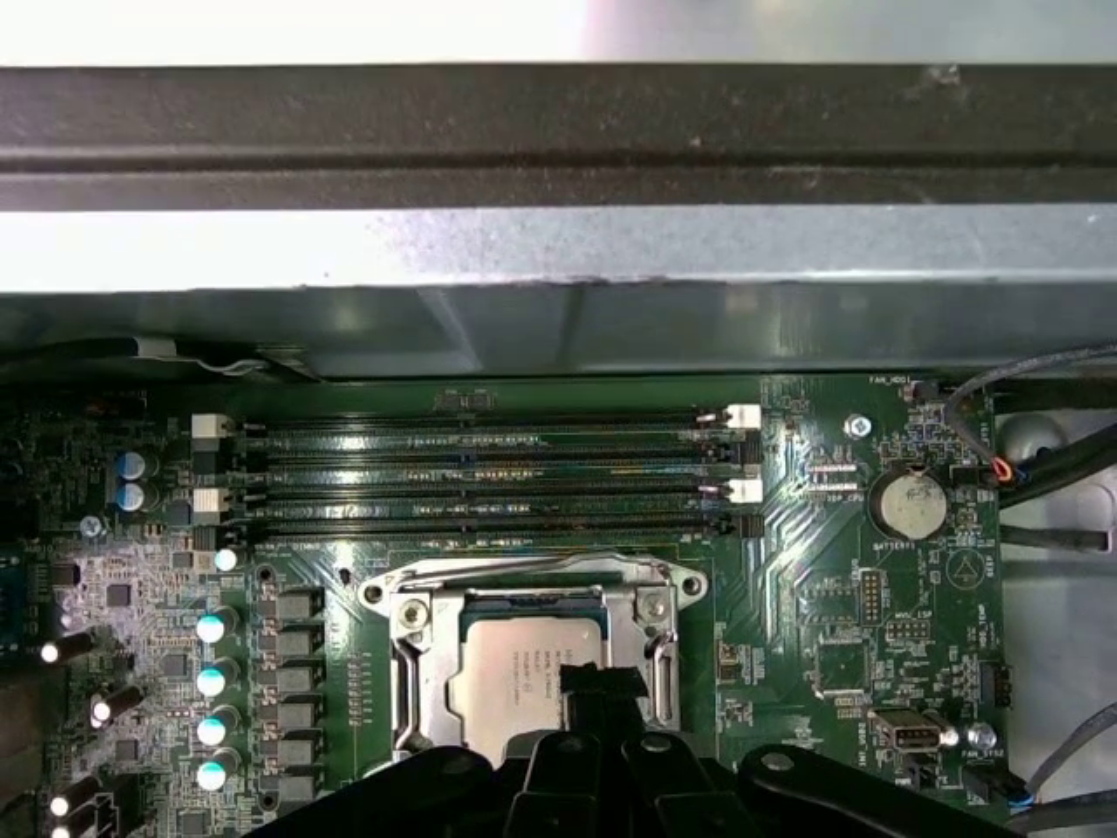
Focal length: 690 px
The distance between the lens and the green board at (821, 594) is 8.2 inches.
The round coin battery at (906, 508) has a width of 0.9 inches.
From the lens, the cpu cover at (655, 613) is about 7.9 inches away.
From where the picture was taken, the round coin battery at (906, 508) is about 8.0 inches away.
